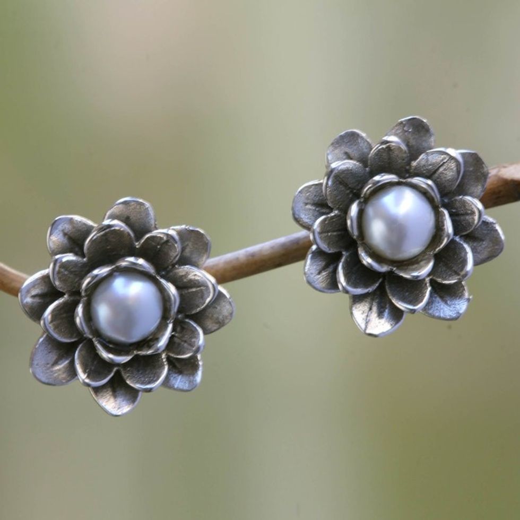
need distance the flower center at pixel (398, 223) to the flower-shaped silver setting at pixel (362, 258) approximately 0.2 inches
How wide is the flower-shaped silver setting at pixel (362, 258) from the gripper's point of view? approximately 0.7 inches
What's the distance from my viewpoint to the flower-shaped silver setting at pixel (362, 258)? approximately 3.1 inches
